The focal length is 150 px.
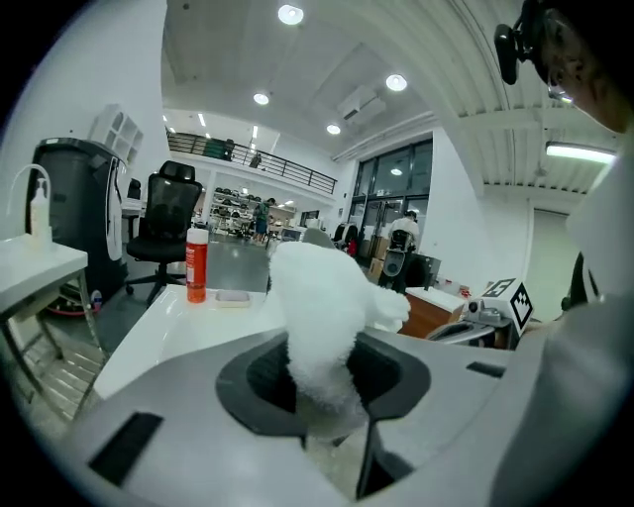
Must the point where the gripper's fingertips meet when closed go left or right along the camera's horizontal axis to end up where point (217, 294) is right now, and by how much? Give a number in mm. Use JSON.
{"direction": "left", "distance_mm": 320}

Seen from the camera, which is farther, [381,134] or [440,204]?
[381,134]

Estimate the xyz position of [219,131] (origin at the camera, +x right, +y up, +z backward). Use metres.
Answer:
(-3.921, 4.728, -4.285)

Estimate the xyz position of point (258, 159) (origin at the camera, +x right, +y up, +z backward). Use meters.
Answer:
(-2.491, 3.730, -5.320)

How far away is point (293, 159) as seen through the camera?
5.938 m

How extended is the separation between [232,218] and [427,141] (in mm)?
7275

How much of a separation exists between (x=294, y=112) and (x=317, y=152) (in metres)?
2.174

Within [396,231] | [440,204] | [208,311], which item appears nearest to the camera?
[208,311]

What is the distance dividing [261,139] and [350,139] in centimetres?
379.4

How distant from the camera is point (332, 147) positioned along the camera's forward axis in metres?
6.199

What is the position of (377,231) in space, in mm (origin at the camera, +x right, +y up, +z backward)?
(2043, 682, -4958)

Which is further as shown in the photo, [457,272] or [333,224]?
[333,224]

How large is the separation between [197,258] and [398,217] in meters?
5.016

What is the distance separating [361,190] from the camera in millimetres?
5906

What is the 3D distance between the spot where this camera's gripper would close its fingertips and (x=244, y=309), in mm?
401

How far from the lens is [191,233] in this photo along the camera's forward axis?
0.326 meters

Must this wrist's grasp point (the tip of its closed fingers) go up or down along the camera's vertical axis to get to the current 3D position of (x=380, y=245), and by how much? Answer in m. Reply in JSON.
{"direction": "up", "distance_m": 0.243}

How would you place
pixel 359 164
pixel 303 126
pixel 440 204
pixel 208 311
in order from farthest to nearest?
pixel 359 164 > pixel 303 126 > pixel 440 204 > pixel 208 311

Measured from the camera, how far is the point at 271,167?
561.8 centimetres

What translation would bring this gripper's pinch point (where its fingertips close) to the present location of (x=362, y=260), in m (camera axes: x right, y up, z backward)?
(1.563, -0.316, -5.208)

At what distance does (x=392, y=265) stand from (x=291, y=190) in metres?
5.242

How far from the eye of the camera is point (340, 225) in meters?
5.848

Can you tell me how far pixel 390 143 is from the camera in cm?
421.9

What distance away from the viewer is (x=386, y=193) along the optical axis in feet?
15.458

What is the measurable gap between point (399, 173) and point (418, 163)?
72.0cm

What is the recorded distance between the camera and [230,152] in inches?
184.79

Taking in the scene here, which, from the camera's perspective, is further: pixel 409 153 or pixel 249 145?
pixel 249 145
